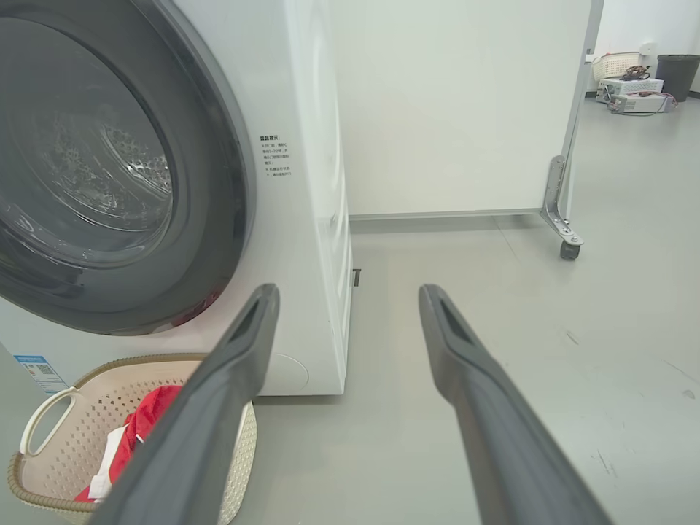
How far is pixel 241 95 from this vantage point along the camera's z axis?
36.9 cm

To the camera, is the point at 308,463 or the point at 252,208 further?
the point at 308,463

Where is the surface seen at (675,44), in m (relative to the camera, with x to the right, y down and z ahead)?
(2.140, -1.438, 2.415)

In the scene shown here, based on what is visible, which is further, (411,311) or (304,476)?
(411,311)

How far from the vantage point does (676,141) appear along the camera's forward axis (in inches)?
70.10

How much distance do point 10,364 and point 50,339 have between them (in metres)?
0.404

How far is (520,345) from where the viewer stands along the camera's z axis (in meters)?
0.719

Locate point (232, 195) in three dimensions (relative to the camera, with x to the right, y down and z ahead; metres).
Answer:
(-0.124, -0.070, 0.376)

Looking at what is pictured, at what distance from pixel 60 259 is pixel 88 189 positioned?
107 millimetres

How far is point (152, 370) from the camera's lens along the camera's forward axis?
0.545m

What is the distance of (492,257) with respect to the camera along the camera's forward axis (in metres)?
1.020

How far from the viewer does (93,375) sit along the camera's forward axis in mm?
526

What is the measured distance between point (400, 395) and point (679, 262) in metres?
0.831

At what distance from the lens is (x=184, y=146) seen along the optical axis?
360 mm

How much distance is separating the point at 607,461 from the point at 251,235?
1.961 feet

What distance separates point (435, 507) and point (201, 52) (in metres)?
0.605

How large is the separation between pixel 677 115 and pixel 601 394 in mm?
2534

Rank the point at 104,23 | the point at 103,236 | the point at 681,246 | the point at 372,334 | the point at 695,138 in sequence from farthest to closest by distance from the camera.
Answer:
the point at 695,138 > the point at 681,246 > the point at 372,334 > the point at 103,236 > the point at 104,23

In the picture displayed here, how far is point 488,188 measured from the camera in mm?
1055

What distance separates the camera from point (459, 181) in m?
1.048

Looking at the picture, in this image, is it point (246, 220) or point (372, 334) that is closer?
point (246, 220)

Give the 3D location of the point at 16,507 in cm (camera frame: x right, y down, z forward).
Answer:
(-52.5, 38.3, 48.5)

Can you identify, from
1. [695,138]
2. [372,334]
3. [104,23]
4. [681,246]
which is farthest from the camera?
[695,138]
